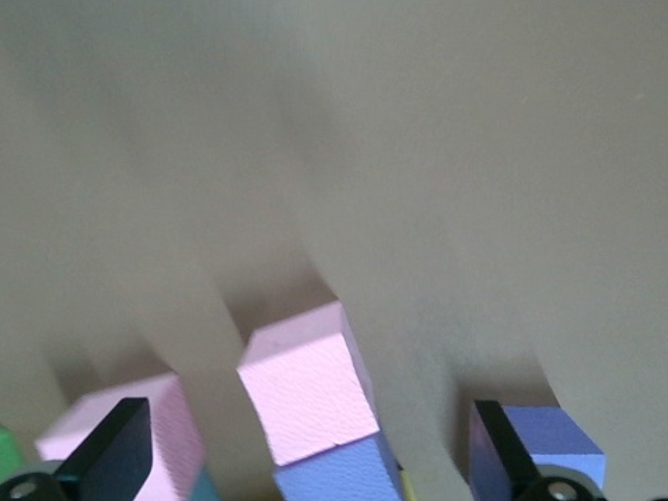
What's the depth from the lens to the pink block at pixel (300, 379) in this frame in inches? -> 11.5 inches.
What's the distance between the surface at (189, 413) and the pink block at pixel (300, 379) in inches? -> Estimated: 4.4 inches.
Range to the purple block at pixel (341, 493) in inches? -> 12.1 inches, roughly.
